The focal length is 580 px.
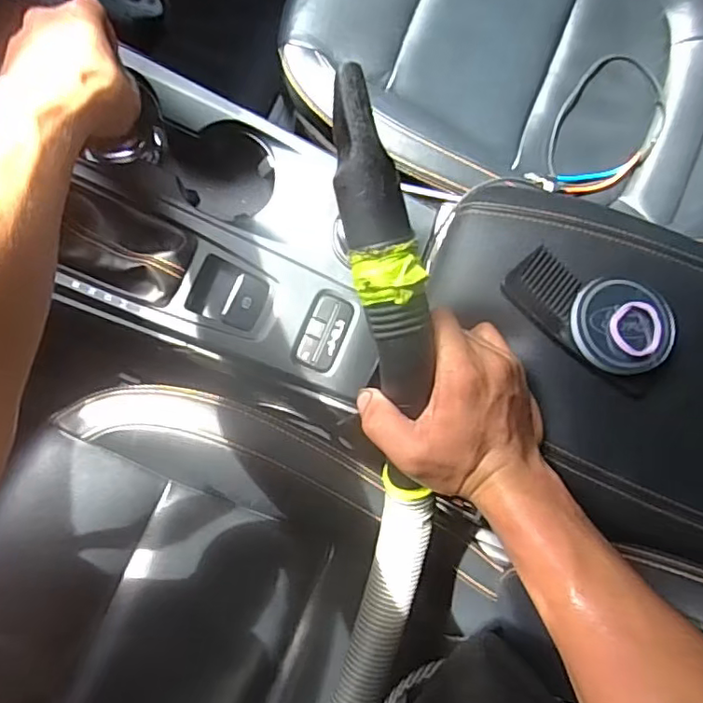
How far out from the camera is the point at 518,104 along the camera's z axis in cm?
64.7

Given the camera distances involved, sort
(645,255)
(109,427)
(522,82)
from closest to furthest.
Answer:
(645,255), (109,427), (522,82)

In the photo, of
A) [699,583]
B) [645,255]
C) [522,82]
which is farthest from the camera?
[522,82]

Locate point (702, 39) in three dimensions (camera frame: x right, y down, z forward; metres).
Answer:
(0.431, -0.383, 0.705)

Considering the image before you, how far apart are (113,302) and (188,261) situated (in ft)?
0.225

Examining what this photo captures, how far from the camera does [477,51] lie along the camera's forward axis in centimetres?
62.2

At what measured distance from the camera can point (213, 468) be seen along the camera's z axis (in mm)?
486

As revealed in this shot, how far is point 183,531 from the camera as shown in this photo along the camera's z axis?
1.645ft

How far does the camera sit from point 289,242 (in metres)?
0.486

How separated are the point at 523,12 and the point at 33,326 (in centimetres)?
63.2

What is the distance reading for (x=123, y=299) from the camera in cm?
46.5

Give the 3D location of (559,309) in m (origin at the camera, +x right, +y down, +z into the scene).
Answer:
(0.143, -0.029, 0.396)

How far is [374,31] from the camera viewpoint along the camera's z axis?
57.9 cm

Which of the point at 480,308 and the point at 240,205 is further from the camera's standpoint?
the point at 240,205

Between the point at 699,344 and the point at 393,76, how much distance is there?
1.257 feet

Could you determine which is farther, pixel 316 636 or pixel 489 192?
pixel 316 636

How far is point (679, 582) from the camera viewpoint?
14.48 inches

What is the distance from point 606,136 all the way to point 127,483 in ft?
2.080

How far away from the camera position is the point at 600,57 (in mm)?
668

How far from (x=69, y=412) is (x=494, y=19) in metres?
0.590

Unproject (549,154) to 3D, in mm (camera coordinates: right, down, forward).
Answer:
(222, -221, 645)

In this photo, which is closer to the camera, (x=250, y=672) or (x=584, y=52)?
(x=250, y=672)

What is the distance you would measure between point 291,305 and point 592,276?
235 millimetres
